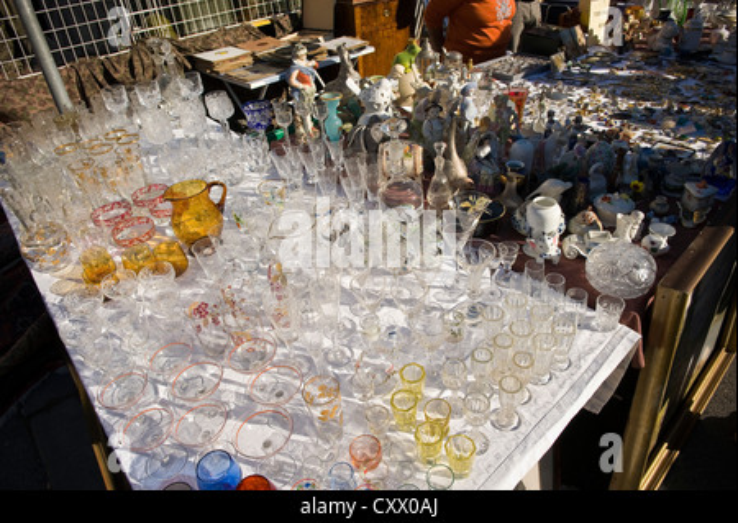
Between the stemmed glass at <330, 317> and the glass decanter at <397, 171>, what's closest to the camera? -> the stemmed glass
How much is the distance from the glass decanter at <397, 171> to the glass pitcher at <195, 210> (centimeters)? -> ~53.9 cm
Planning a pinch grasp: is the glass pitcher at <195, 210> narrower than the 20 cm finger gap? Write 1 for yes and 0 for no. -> 1
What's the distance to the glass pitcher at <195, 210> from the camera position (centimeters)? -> ~148.7 cm
